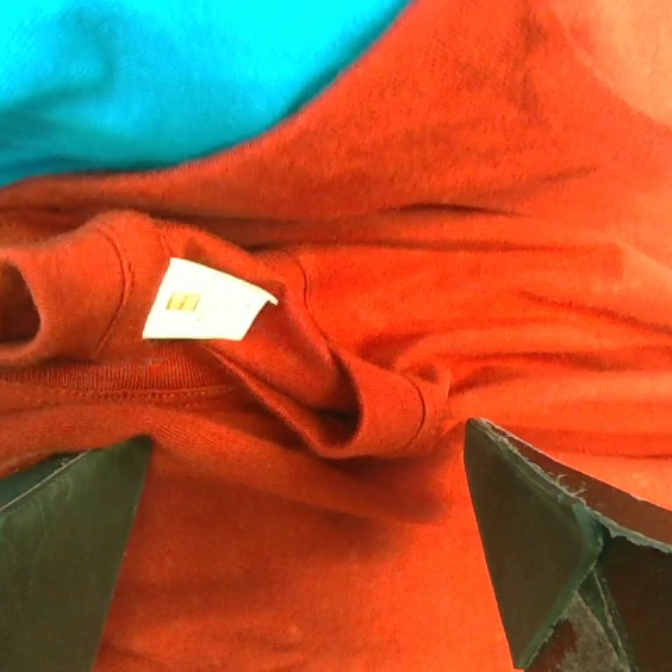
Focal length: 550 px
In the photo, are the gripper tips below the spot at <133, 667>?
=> no
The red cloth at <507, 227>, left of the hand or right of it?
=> right
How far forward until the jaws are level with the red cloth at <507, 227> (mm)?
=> 57mm
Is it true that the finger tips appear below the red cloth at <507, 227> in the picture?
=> yes
